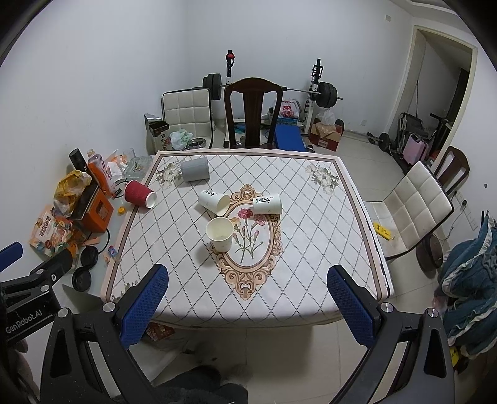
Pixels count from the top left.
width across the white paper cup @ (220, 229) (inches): 3
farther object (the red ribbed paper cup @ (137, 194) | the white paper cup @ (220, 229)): red ribbed paper cup
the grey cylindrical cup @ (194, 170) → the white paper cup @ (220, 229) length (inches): 11
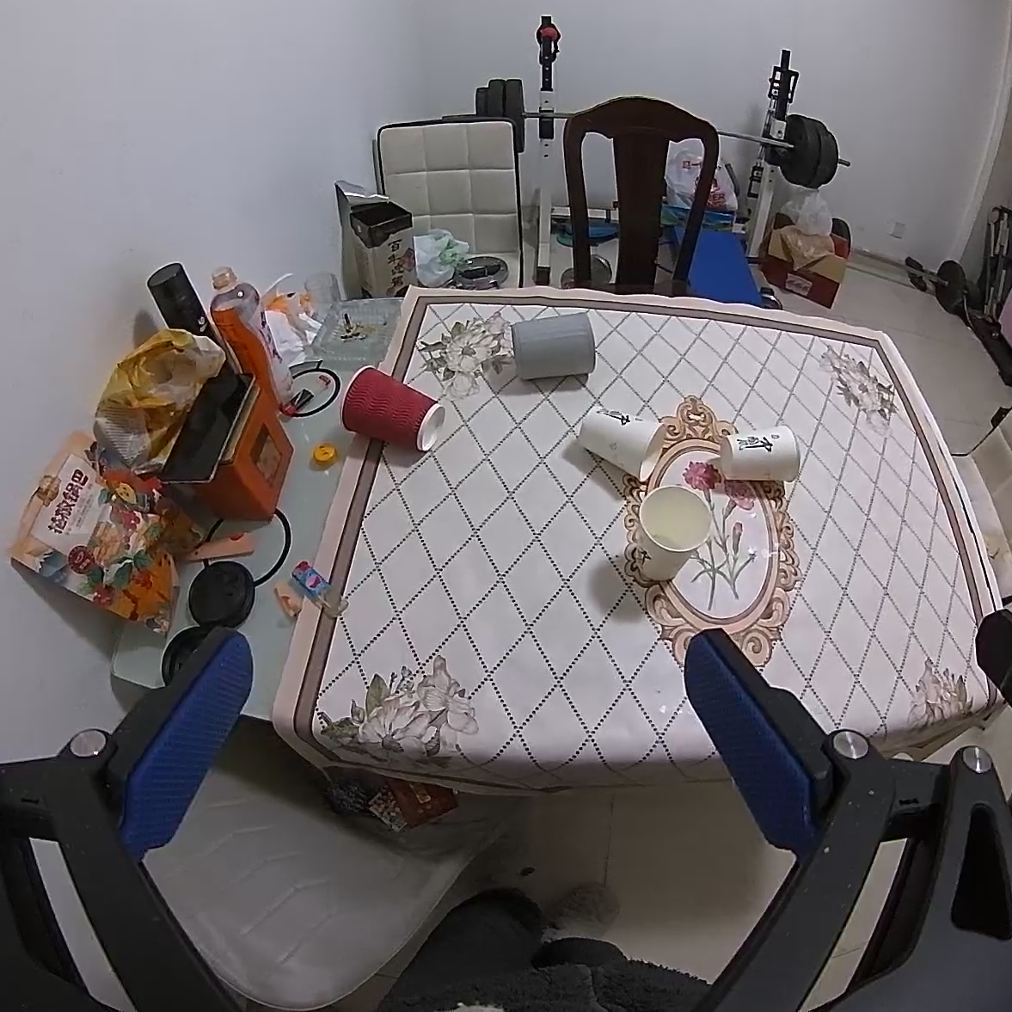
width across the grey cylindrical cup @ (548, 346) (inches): 4
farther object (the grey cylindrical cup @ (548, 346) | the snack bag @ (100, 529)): grey cylindrical cup
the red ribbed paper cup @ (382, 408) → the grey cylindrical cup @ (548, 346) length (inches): 9
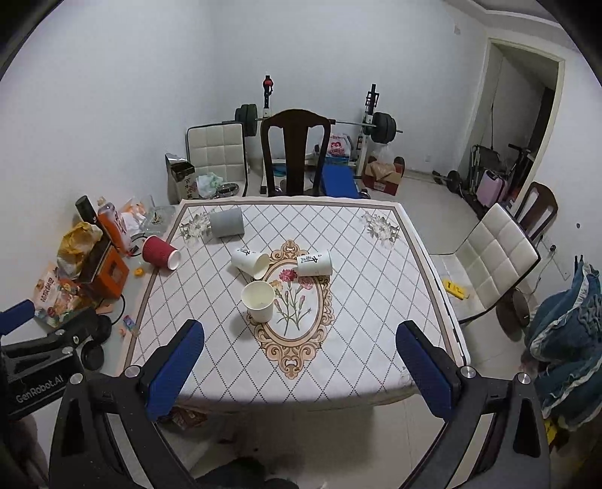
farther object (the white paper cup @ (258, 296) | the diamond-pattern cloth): diamond-pattern cloth
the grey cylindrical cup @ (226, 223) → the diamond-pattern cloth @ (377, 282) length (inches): 19
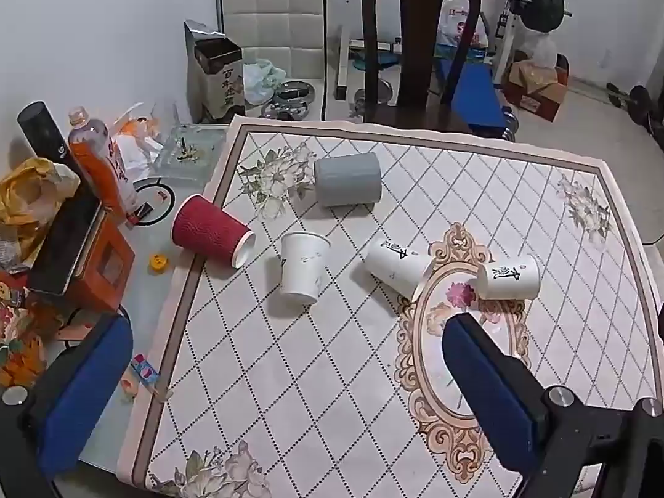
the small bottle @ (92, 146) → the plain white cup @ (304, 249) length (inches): 14
